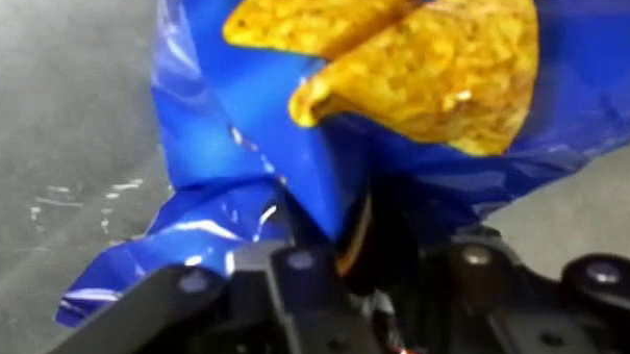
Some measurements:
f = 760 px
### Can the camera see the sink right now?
no

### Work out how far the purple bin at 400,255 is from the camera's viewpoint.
I'd need a view that shows the purple bin, and this one doesn't.

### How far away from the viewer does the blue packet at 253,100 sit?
I'd say 13 centimeters.

